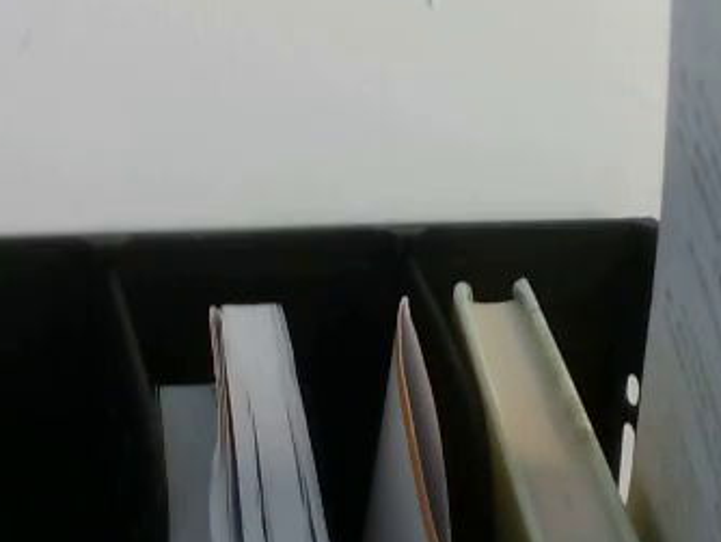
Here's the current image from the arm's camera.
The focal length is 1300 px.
| camera depth of the spot at pixel 599,5 | 13.9 inches |
| camera-to-spot at pixel 134,122 distance | 13.0 inches |
| the spot at pixel 430,37 distance from viewpoint | 13.5 inches |
| the spot at pixel 305,171 camera distance | 13.8 inches |
